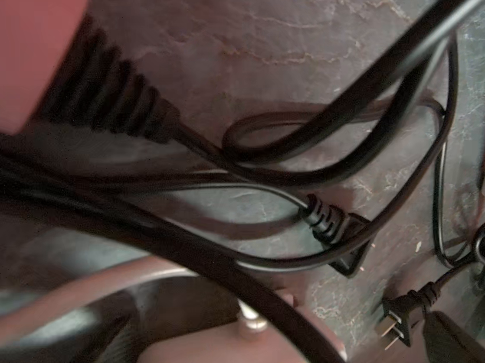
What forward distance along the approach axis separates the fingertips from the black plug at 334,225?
3.9 centimetres
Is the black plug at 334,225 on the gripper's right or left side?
right
